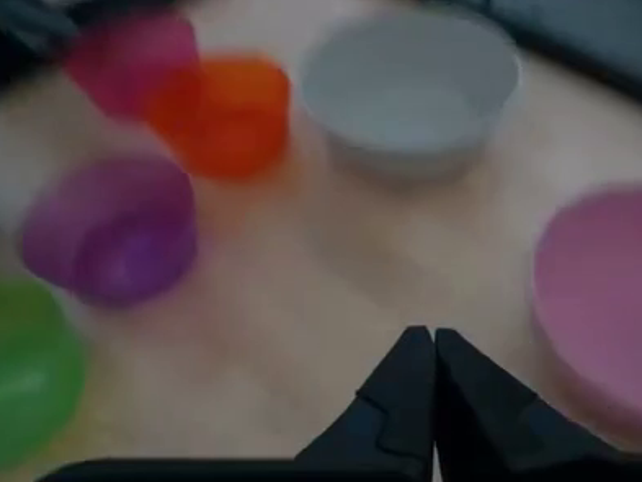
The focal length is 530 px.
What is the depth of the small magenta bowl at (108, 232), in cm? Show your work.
Real span ≈ 12.4 cm
Edges: (22, 230), (196, 230)
Span in pixels = 196 − 22 = 174 px
Distance = focal length × real span / span in pixels = 530 × 12.4 / 174 = 37.8 cm
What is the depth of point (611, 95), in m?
0.471
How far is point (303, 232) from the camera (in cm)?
40.3
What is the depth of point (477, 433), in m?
0.067
